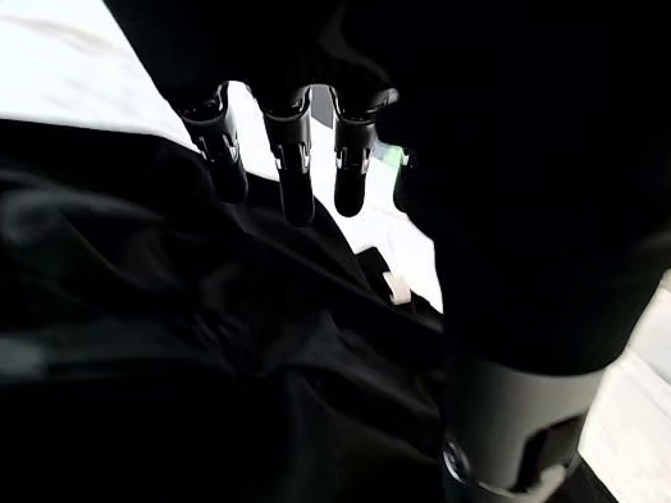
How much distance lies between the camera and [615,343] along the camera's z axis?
74 millimetres

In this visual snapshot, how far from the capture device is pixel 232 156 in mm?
150

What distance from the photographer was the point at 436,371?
28.0 cm

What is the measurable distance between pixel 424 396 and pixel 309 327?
0.088 meters

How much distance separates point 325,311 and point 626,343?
19.7 centimetres

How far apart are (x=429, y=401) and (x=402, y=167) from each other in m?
0.212

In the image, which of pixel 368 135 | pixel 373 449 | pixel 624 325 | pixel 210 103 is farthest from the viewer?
pixel 373 449

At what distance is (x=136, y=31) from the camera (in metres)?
0.075

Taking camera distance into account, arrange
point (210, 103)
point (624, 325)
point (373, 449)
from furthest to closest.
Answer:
1. point (373, 449)
2. point (210, 103)
3. point (624, 325)

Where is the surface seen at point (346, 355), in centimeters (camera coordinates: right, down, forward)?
(0.7, 6.5, 24.7)

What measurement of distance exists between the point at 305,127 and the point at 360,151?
0.89 inches

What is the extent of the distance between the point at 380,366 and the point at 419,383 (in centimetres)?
3.3

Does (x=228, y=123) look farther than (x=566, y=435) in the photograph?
Yes

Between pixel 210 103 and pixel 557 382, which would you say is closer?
pixel 557 382

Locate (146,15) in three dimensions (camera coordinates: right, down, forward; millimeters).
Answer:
(-33, -41, 73)

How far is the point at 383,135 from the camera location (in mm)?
73

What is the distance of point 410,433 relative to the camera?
221mm

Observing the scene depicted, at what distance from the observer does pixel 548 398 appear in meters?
0.077

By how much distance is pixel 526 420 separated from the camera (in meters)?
0.081

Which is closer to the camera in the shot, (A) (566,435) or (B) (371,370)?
(A) (566,435)

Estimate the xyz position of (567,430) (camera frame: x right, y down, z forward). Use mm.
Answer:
(49, 38, 81)

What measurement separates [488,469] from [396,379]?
0.567 ft

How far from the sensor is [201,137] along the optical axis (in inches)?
5.68
